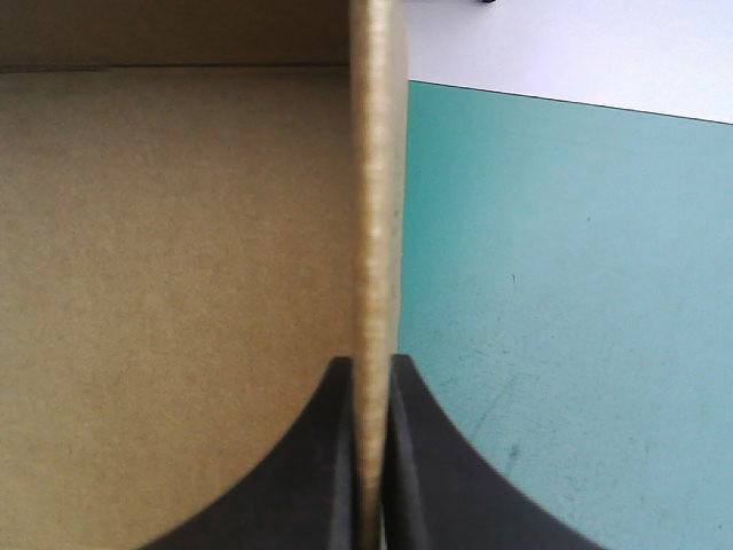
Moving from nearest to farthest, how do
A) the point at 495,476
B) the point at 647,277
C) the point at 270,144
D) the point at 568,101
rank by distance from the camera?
the point at 495,476, the point at 270,144, the point at 647,277, the point at 568,101

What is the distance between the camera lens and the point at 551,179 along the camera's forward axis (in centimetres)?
54.1

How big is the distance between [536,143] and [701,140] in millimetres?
146

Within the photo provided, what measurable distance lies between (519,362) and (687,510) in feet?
0.470

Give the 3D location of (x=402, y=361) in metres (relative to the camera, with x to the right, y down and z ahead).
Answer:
(0.008, 0.023, 0.116)

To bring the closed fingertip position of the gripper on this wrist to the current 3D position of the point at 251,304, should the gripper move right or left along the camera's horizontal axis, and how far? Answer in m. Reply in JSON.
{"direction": "left", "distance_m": 0.040}

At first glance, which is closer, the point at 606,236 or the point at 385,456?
the point at 385,456

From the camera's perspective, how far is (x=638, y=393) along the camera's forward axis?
0.422 metres

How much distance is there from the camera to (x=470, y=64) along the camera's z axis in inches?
25.50

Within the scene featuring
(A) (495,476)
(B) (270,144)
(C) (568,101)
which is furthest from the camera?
(C) (568,101)

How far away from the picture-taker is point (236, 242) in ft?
0.623

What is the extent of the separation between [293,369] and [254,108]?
0.087 metres

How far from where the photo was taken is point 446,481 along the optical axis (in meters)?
0.075

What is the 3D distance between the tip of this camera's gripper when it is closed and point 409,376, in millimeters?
18

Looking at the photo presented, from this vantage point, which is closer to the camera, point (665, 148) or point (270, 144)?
point (270, 144)

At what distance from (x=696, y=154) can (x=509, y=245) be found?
0.636ft

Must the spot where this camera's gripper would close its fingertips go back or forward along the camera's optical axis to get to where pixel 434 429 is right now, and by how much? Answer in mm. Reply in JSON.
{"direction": "back", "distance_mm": 33}

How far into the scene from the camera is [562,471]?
1.324 ft

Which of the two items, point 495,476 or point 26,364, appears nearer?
point 495,476

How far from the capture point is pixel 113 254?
0.196 m

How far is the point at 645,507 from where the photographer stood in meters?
0.382

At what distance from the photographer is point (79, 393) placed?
0.203 m

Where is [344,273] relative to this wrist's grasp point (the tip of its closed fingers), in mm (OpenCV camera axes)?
(-8, -24, 63)

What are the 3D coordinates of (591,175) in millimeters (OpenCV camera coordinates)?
(212, -68, 533)

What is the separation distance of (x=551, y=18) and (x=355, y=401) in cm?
67.4

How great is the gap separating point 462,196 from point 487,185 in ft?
0.089

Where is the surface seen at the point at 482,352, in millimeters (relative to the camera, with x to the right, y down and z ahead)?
(96, 85, 462)
